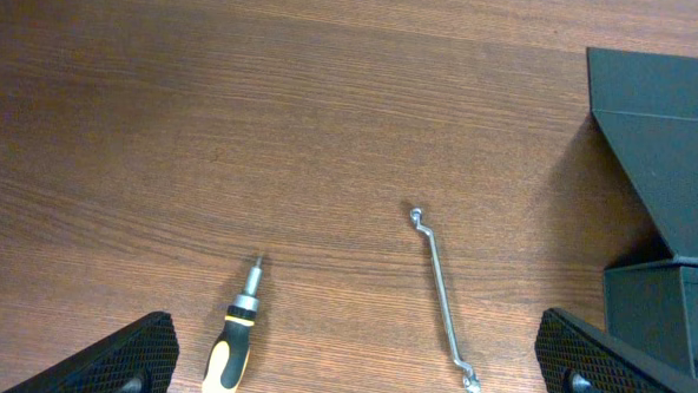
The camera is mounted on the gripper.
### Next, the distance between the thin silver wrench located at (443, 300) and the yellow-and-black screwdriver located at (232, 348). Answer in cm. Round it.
18

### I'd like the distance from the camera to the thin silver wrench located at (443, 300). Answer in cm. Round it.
33

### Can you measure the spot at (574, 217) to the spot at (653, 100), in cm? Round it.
17

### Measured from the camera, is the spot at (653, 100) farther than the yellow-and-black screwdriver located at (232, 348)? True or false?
True.

